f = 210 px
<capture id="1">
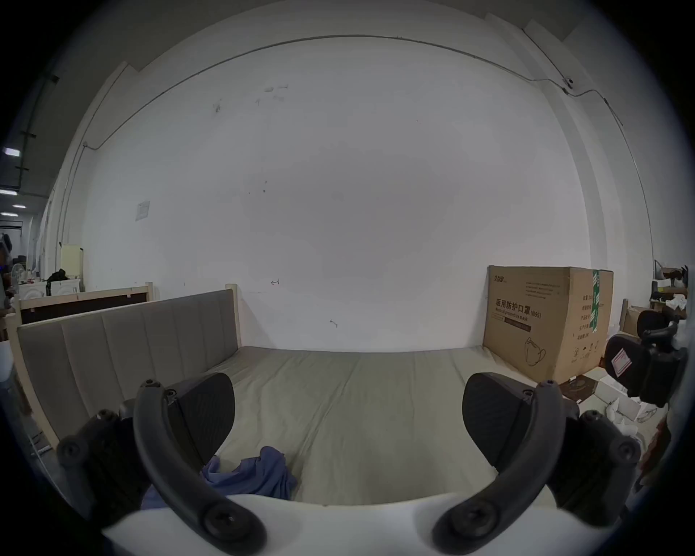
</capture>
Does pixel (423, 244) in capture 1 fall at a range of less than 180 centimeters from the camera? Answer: yes
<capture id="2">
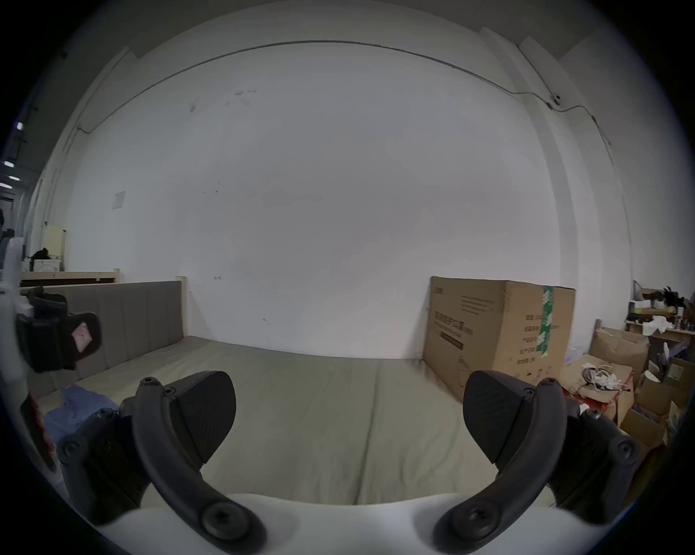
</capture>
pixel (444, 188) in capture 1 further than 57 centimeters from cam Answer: yes
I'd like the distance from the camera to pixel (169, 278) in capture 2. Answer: 105.5 centimeters
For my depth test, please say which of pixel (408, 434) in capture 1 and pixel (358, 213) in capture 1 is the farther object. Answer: pixel (358, 213) in capture 1
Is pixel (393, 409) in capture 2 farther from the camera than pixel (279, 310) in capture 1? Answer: no
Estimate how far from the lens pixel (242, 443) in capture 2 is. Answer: 37.5 centimeters
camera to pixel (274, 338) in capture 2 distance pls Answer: 109.6 centimeters
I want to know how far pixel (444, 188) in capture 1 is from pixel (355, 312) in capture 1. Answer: 88.1 centimeters
